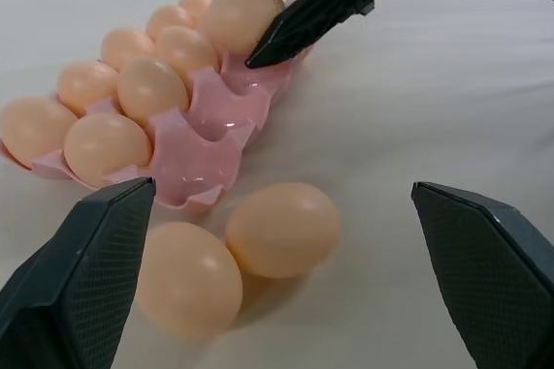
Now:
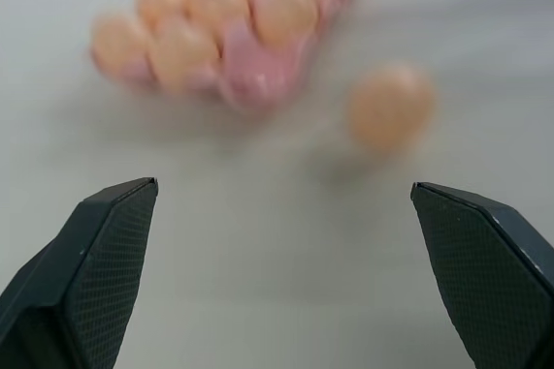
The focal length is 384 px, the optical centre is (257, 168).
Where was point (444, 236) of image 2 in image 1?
on the gripper
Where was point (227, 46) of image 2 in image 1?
[159, 142]
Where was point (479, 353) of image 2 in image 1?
on the gripper
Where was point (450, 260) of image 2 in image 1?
on the gripper
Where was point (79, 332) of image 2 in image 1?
on the gripper
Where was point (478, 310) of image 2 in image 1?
on the gripper
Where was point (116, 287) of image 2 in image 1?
on the gripper
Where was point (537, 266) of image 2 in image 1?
on the gripper
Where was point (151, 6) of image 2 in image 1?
[79, 90]
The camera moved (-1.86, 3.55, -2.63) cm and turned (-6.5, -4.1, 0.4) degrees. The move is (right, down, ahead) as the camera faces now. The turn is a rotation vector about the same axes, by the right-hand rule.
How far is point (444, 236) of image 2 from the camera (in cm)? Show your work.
Match in image 1: it moves with the camera, so can't triangulate
Estimated depth ≈ 8.6 cm
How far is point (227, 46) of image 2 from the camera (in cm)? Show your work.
Match in image 1: (159, 142)
Lens distortion: small
With the camera's turn undone = (159, 142) rotated by (6.5, 4.1, -0.4) degrees = (186, 99)
Parallax in y = 99 − 46 = 53 px
Pixels from centre = 99 − 168 = -69 px
Depth = (focal length × move down − pixels from centre × move ahead) / parallax = (384 × 3.55 − (-69) × (-2.63)) / 53 = (1363.2 − 181.47) / 53 = 1181.73 / 53 = 22.3 cm
